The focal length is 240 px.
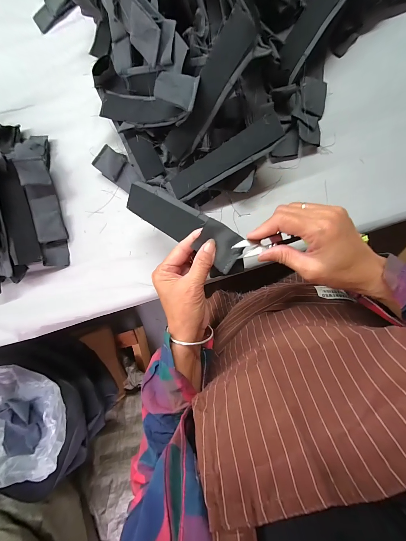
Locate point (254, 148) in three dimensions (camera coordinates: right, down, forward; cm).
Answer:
(7.4, -17.6, 33.9)

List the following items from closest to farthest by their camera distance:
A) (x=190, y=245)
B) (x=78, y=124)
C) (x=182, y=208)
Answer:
1. (x=190, y=245)
2. (x=182, y=208)
3. (x=78, y=124)

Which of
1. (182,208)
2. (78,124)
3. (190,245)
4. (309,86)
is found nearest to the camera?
(190,245)

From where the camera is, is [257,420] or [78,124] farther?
[78,124]

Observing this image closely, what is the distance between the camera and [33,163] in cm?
42.1

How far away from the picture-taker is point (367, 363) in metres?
0.192

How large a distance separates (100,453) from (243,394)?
1249 mm

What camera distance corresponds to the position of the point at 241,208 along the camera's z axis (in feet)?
1.337

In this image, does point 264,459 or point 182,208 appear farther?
point 182,208

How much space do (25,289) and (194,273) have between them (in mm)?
400

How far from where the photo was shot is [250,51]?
0.876 feet

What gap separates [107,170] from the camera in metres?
0.420

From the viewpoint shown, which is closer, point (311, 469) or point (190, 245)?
point (311, 469)

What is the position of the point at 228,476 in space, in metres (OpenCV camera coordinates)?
(0.017, 0.136, 0.161)

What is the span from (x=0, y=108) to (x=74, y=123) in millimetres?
158

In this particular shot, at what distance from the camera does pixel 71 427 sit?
741mm

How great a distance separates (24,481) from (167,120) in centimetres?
104.5

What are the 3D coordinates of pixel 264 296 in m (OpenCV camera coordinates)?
(0.106, 0.044, 0.407)

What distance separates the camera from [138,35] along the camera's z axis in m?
0.320

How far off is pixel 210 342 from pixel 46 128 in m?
0.511

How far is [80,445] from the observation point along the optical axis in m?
0.774

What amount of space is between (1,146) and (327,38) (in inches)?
22.69

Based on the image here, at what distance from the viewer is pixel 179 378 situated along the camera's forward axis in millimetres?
273
